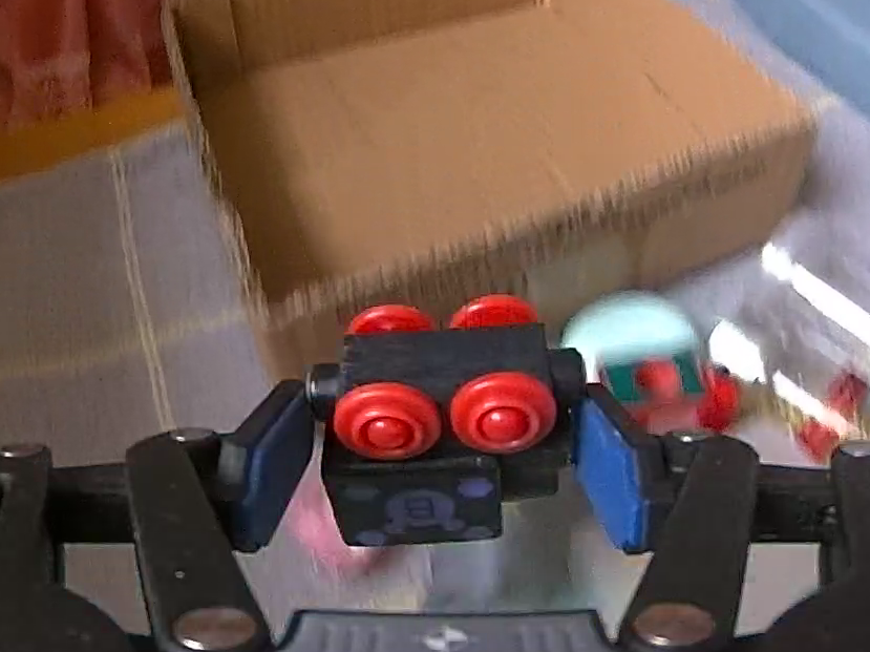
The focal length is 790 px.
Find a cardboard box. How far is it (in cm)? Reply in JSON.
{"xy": [439, 121], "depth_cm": 41.9}
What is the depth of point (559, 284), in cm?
30.0
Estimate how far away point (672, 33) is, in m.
0.40
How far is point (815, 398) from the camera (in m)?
0.26
